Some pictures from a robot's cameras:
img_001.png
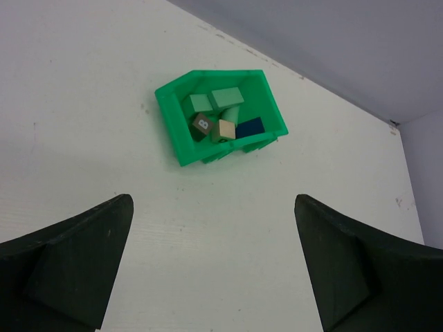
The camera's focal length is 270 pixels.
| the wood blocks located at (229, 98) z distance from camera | 440 millimeters |
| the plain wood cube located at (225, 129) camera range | 435 millimeters |
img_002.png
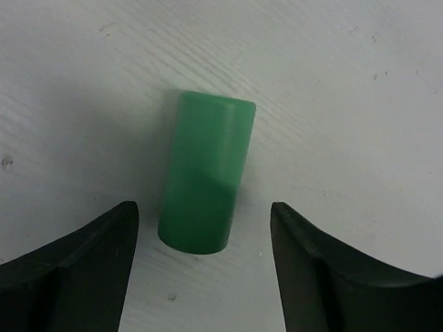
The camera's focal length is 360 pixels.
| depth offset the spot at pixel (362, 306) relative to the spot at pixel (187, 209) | -78 millimeters |
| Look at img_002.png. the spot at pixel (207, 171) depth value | 126 millimeters |
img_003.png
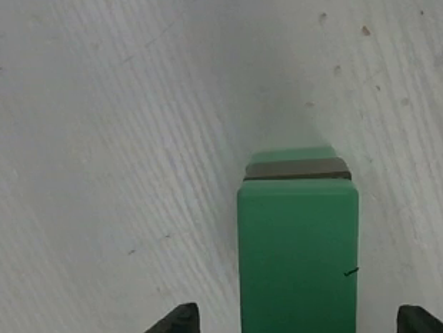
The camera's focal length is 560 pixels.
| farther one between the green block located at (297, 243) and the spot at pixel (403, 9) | the spot at pixel (403, 9) |
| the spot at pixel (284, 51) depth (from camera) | 200 millimeters |
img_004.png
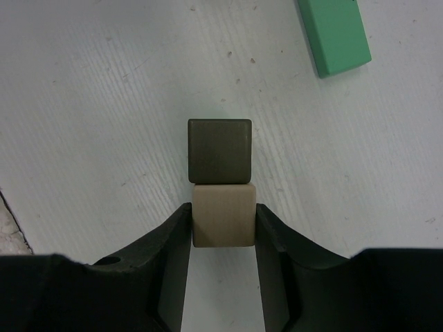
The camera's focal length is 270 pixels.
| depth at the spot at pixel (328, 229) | 190 millimeters |
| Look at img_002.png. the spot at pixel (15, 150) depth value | 128 millimeters |
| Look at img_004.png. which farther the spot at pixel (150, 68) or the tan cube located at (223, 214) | the spot at pixel (150, 68) |
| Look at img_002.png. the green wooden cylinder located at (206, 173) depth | 126 millimeters |
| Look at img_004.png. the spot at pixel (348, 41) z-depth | 165 millimeters |
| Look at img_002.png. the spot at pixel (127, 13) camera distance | 129 millimeters |
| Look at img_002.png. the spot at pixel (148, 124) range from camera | 141 millimeters |
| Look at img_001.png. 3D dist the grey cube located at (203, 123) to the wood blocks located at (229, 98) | 67 millimeters |
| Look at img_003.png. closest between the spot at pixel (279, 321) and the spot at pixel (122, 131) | the spot at pixel (279, 321) |
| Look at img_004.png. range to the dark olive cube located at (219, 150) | 122 millimeters |
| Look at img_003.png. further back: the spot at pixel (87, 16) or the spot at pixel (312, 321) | the spot at pixel (87, 16) |
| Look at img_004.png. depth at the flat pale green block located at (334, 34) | 164 millimeters |
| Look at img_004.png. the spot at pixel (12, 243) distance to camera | 175 millimeters |
